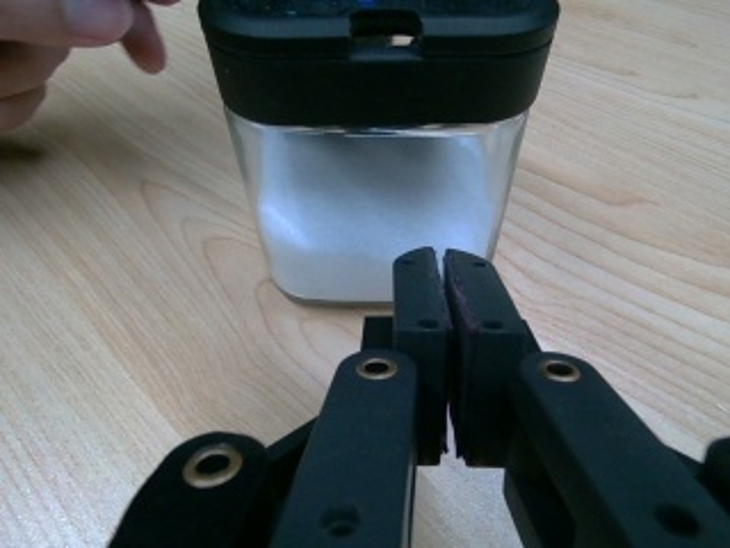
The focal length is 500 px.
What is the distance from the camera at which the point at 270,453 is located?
6.7cm

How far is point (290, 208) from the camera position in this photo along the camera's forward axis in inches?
4.94

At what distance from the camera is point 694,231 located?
17.4 centimetres

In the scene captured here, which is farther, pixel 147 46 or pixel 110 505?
pixel 147 46

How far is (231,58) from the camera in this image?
0.313 ft

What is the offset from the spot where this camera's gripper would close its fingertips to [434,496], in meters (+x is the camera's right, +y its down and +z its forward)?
(0.000, 0.047, 0.007)

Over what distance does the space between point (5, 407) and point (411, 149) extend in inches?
5.02

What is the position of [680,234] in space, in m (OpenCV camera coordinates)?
(0.115, -0.015, 0.173)

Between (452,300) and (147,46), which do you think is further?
(147,46)

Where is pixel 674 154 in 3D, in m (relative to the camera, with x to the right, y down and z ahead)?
(0.134, -0.052, 0.205)

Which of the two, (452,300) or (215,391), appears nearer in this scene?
(452,300)

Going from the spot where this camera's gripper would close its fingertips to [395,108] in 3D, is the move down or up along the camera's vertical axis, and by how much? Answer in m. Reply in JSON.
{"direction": "up", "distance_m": 0.040}

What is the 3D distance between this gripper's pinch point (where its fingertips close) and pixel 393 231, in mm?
21

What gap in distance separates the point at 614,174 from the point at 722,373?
0.303ft

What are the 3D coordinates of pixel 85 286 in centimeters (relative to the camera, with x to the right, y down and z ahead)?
(-9.0, 0.4, 16.6)

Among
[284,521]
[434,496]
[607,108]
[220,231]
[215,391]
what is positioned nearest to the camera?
[284,521]

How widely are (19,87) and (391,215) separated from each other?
5.71 inches

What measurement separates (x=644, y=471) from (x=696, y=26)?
340mm

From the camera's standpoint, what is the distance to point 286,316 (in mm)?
155

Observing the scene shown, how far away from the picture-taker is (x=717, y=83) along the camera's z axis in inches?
9.56

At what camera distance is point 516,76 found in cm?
9.9

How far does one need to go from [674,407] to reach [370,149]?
10.7 cm

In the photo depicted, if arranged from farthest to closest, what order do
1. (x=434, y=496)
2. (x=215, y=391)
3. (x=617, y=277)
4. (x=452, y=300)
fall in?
(x=617, y=277)
(x=215, y=391)
(x=434, y=496)
(x=452, y=300)

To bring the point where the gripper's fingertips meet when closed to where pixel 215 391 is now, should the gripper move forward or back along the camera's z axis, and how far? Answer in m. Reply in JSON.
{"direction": "forward", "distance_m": 0.028}

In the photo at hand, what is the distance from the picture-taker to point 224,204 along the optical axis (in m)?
0.191

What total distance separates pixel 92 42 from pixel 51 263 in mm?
73

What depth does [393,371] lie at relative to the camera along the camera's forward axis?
0.238ft
